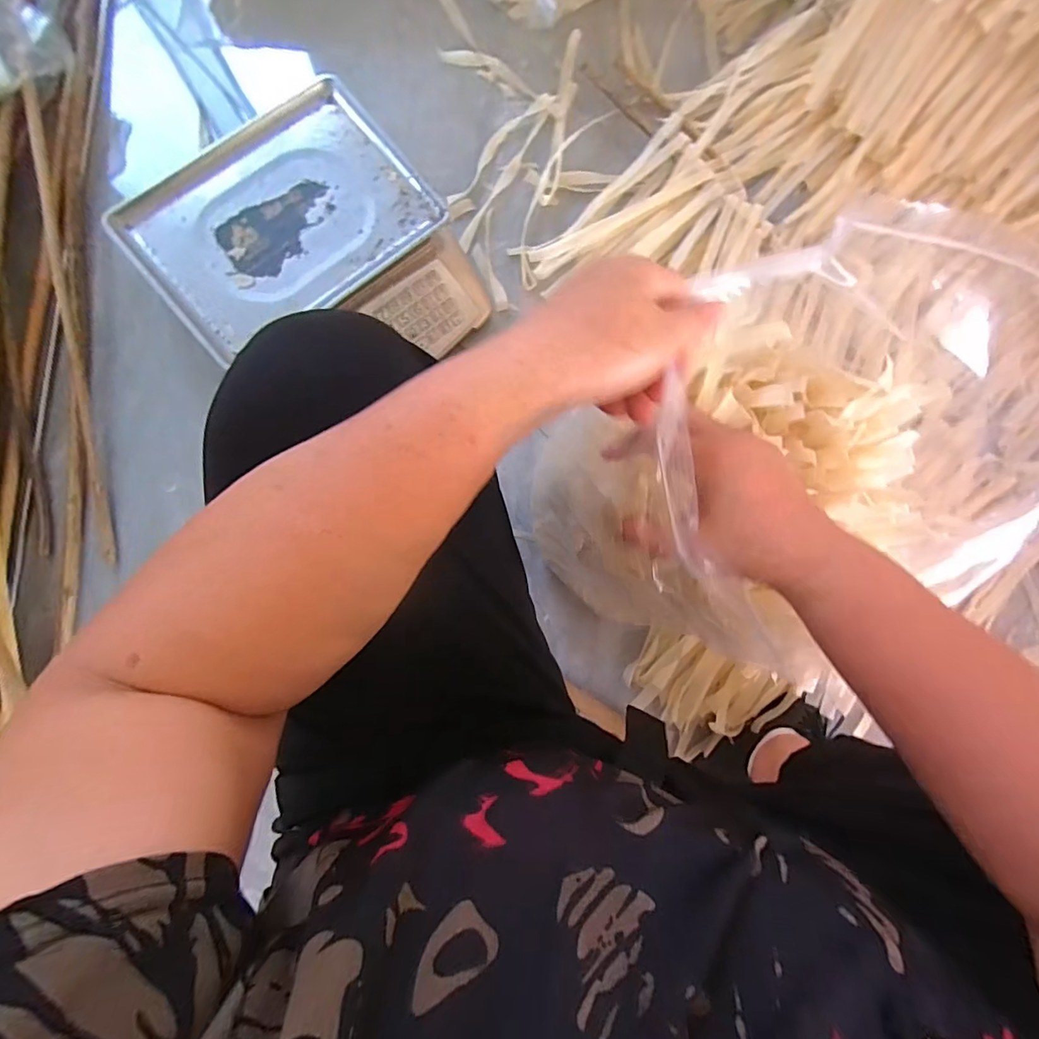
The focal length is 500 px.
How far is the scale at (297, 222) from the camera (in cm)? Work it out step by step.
Edge pixels: (280, 104), (443, 356)
Actual size ≈ 39.5 cm
Size in pixels = √((443 − 280)² + (356 − 104)²) = 300 px
Distance = focal length × actual size ÷ size in pixels = 500 × 39.5 ÷ 300 = 65.8 cm
